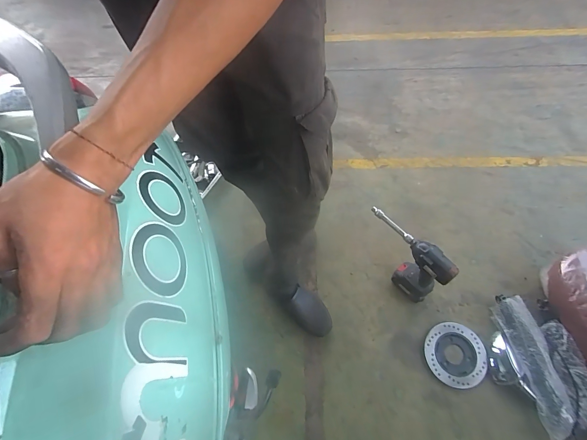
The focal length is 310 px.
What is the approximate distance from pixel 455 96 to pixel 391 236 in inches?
30.78

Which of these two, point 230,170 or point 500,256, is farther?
point 500,256

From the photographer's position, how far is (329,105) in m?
0.515

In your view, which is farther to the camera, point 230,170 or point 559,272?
point 559,272

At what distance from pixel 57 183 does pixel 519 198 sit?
131.3 centimetres

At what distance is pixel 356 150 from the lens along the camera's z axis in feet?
4.109

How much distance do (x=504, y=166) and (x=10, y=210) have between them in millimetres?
1426

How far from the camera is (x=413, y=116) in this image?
134.5 cm

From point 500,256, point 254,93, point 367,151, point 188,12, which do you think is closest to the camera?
point 188,12

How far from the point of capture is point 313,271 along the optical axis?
1024 millimetres

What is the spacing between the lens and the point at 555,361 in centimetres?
81.7

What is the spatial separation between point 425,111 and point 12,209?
1.512m

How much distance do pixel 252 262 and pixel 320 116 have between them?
2.340ft

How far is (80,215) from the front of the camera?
0.740 feet

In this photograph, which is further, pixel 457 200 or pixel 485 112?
pixel 485 112

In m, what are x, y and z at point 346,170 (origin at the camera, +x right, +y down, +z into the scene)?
(0.214, -0.196, 1.216)

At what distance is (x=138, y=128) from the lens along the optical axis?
0.249m

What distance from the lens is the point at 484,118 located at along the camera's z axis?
1.340 meters

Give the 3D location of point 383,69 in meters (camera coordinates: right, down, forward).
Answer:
(0.447, -0.743, 1.510)

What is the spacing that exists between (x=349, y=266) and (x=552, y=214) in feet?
2.509

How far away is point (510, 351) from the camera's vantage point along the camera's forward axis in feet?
2.757

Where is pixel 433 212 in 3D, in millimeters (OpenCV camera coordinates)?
(510, -25, 1090)

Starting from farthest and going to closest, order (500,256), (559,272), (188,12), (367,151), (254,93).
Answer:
(367,151)
(500,256)
(559,272)
(254,93)
(188,12)
